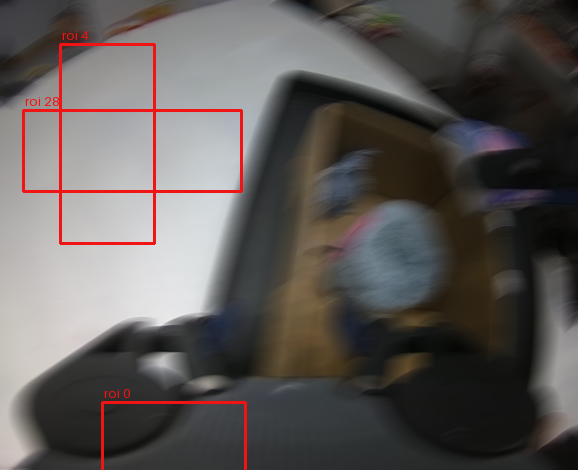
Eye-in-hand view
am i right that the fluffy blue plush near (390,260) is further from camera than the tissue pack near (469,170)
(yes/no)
yes
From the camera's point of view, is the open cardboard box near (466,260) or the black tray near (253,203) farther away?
the black tray
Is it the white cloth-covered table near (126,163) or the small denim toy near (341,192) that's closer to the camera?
the small denim toy
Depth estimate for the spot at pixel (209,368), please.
0.066 m
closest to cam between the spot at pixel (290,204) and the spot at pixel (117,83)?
the spot at pixel (290,204)
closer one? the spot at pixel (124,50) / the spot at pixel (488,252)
the spot at pixel (488,252)
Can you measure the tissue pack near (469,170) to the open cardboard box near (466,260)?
0.124 m
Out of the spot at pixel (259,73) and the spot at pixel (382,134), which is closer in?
the spot at pixel (382,134)
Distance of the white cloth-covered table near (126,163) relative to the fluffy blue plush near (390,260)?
0.277 m
